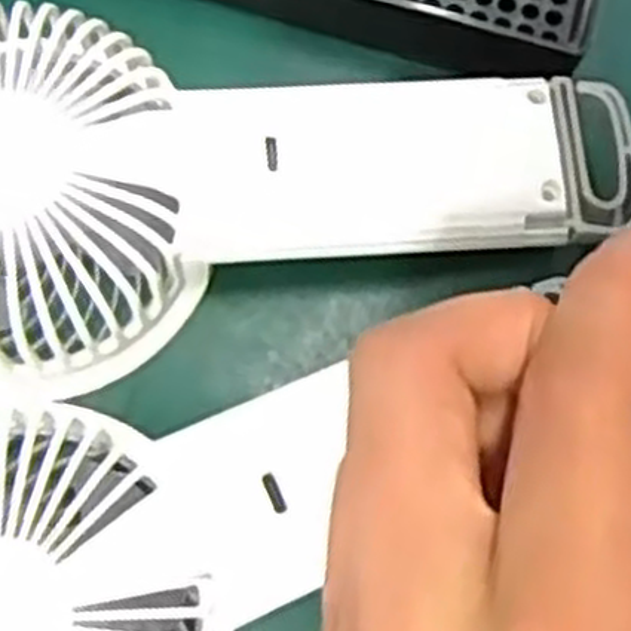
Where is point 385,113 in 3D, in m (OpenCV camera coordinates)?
(0.016, -0.046, 0.247)

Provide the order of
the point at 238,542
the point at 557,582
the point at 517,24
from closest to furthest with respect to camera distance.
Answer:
1. the point at 557,582
2. the point at 238,542
3. the point at 517,24

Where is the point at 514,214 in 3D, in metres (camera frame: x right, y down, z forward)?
(0.044, -0.023, 0.245)

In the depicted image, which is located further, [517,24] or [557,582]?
[517,24]

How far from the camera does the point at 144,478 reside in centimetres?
22.4

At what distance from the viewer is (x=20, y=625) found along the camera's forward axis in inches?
8.12

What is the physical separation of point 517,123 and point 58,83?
0.336ft

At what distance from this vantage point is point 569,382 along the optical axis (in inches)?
6.66

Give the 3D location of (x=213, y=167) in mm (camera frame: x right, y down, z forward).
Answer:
(-22, -32, 237)

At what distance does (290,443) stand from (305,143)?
6.5 centimetres

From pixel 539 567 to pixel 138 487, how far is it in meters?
0.098

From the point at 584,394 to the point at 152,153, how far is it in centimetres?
11.0

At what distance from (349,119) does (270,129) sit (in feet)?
0.060

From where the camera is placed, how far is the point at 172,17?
28.2 cm

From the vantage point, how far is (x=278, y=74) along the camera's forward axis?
0.284 m

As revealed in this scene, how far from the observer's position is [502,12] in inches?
10.70

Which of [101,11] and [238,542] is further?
[101,11]

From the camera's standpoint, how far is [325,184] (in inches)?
9.52

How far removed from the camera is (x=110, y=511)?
0.715 feet

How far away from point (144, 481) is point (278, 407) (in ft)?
0.105

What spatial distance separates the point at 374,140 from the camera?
0.246 m

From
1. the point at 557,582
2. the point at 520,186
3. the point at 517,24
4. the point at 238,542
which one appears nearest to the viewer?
the point at 557,582

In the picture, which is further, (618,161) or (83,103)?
(618,161)
